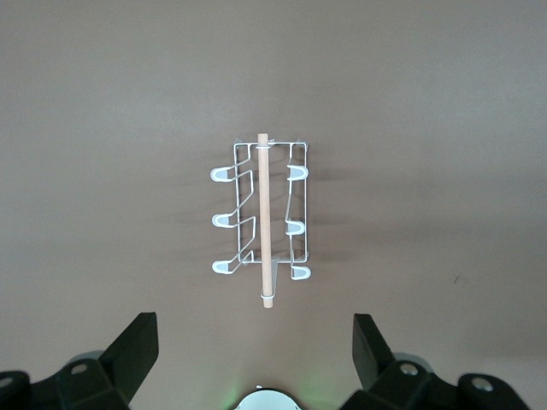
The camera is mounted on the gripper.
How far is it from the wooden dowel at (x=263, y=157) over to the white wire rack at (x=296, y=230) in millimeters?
Approx. 114 mm.
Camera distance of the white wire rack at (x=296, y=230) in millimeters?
Approx. 476 mm.
